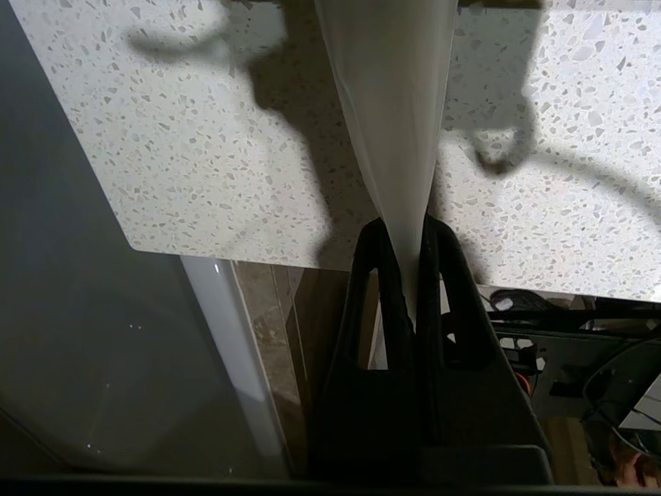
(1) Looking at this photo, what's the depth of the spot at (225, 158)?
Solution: 24.2 centimeters
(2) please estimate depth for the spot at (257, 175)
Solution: 24.5 centimeters
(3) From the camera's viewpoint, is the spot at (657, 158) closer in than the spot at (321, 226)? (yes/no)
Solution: yes
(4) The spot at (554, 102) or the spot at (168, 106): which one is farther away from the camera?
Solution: the spot at (168, 106)
